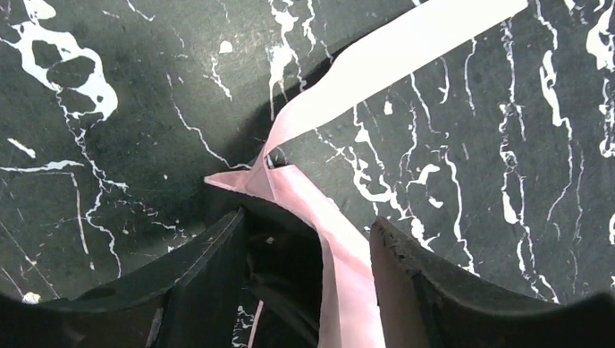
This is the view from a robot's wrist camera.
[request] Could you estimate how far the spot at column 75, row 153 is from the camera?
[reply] Depth: 15.9 cm.
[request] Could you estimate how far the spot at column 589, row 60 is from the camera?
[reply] Depth: 25.7 cm.
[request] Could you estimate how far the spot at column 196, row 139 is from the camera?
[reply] Depth: 17.5 cm.
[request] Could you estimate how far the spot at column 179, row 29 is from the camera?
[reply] Depth: 16.3 cm.
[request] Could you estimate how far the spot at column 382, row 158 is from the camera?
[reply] Depth: 21.4 cm.
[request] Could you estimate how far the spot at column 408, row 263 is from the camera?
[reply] Depth: 9.1 cm.
